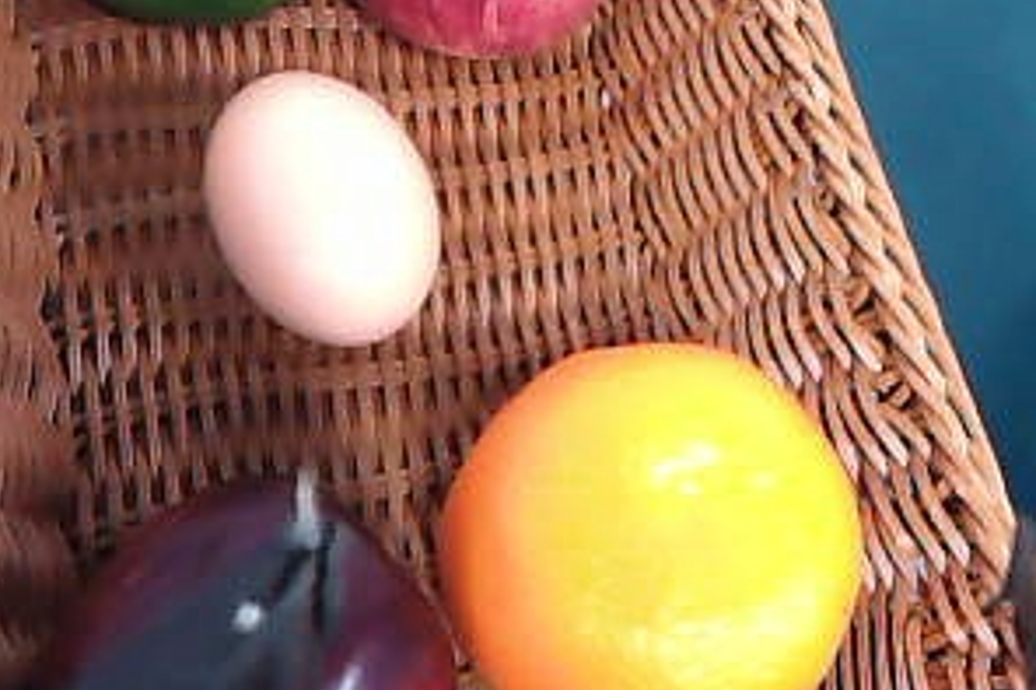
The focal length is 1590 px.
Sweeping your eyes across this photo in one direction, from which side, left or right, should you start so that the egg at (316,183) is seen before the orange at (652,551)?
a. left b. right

a

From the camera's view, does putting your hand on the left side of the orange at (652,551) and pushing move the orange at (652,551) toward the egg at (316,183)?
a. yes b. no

b

